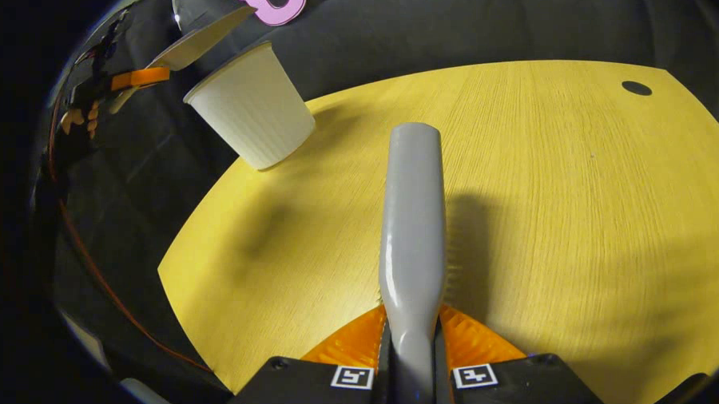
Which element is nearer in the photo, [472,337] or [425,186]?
[472,337]

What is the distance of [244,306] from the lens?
0.247m

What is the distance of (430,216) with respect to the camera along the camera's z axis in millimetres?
120

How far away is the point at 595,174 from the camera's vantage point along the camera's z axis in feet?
0.467

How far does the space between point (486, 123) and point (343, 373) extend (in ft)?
0.951

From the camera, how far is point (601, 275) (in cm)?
10.2

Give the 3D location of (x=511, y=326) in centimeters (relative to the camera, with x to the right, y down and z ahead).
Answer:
(8.8, 8.9, 11.8)

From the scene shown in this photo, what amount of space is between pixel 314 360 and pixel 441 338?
2.15 inches

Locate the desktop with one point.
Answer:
(580, 208)

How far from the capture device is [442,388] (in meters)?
0.060

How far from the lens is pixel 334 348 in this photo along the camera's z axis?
0.295ft

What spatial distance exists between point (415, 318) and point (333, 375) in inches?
1.84

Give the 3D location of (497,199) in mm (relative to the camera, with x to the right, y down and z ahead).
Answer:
(110, -2, 185)

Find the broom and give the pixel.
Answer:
(412, 225)

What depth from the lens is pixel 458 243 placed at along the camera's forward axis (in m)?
0.178

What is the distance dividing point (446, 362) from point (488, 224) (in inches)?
5.15

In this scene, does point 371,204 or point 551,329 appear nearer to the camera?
point 551,329

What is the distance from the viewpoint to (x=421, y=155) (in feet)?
0.455

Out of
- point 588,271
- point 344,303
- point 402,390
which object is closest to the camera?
point 402,390
